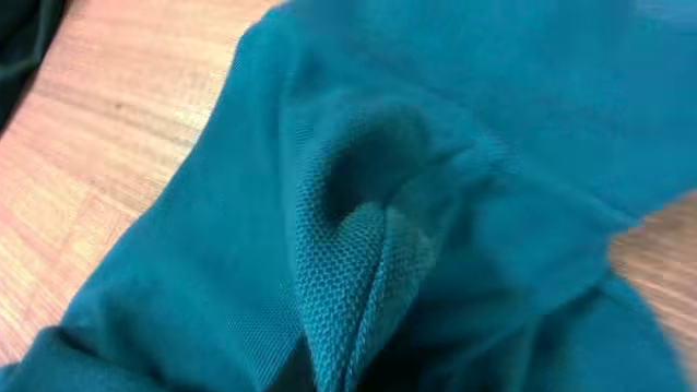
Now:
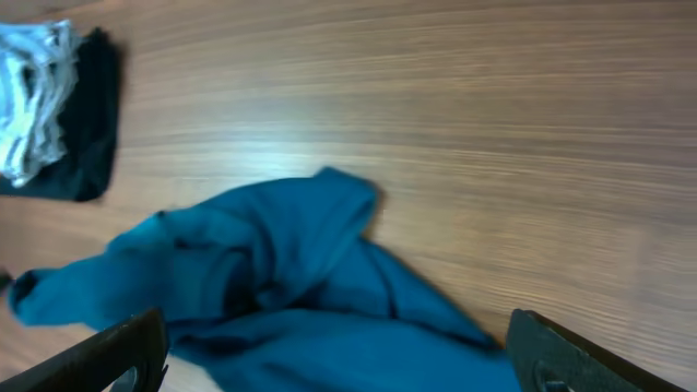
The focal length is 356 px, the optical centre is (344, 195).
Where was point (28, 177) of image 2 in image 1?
out of view
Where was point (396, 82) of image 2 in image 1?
out of view
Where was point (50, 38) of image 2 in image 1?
out of view
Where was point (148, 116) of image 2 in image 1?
[93, 50]
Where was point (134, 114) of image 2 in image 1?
[76, 39]
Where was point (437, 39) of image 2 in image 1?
out of view
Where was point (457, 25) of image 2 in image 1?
out of view
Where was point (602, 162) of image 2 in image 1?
out of view
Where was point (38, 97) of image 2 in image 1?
out of view
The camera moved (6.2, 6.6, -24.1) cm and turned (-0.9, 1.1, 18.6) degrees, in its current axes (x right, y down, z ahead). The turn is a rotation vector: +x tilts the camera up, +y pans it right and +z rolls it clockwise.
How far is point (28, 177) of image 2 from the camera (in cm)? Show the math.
Match in image 1: out of view, so can't triangulate
Depth ≈ 48.8 cm
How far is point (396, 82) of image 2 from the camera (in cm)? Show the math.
Match in image 1: out of view, so can't triangulate
Depth ≈ 34.6 cm
